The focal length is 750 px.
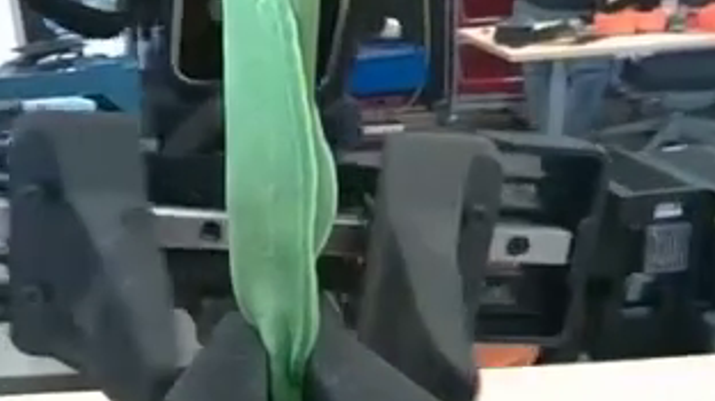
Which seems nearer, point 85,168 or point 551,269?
point 85,168

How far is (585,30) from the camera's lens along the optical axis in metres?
2.941

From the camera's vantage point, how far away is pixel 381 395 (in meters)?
0.079

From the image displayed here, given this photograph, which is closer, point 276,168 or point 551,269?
point 276,168

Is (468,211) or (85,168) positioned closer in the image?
(85,168)

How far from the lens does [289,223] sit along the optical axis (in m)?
0.090

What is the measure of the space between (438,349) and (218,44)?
0.336 feet

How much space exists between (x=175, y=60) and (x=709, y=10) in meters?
3.045

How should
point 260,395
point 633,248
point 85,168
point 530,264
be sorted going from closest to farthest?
point 260,395
point 85,168
point 530,264
point 633,248

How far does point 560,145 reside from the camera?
20.6cm

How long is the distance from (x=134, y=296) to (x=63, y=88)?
97.93 inches

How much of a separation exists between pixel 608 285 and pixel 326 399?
214.8 cm

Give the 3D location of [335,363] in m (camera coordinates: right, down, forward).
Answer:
(-0.003, 0.019, 0.086)

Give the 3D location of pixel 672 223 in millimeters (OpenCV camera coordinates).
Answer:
(778, 60, 2051)

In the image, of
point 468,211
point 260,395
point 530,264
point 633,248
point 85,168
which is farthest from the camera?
point 633,248

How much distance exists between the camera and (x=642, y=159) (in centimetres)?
228.2

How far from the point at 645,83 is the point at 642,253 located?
1.490 meters

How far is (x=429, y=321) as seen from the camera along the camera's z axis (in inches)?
5.04

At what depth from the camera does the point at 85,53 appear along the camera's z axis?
2477 millimetres

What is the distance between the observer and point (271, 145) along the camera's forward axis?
0.090m

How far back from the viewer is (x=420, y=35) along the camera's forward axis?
13.490 ft

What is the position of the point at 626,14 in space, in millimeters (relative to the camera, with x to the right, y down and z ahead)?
(941, -668, 2892)

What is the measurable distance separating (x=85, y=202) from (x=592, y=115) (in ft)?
10.895
